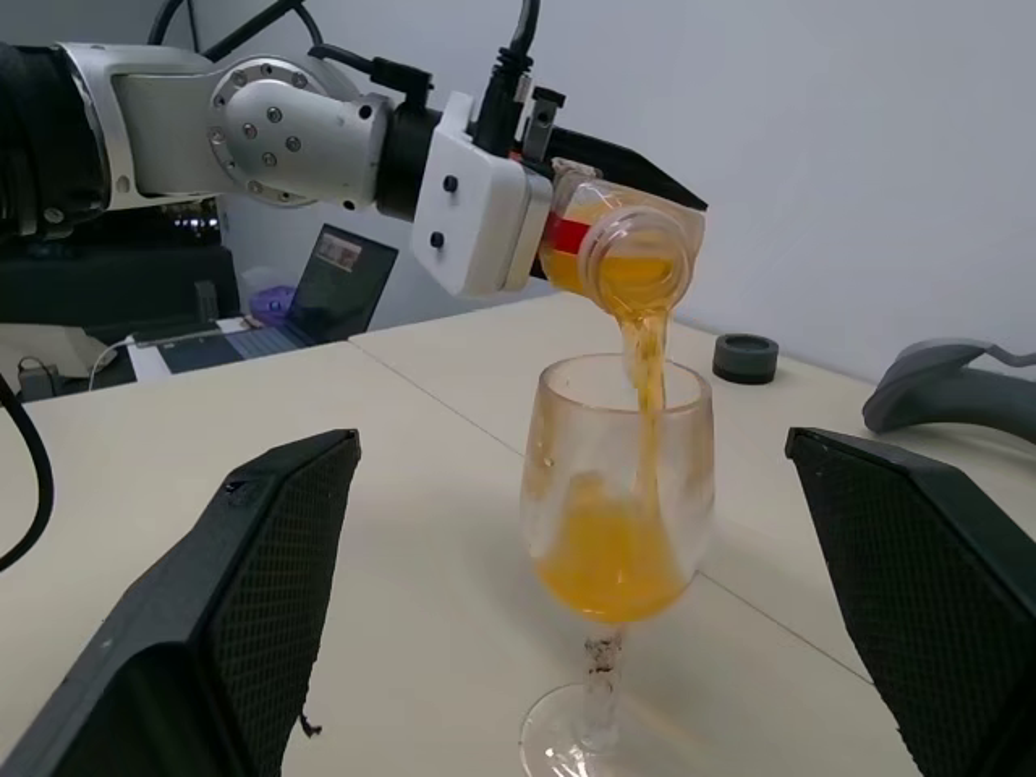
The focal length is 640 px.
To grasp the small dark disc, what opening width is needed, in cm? Approx. 6.1 centimeters.
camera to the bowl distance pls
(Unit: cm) Approx. 22.3 centimeters.
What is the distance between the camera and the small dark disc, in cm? Approx. 64.8 centimeters.
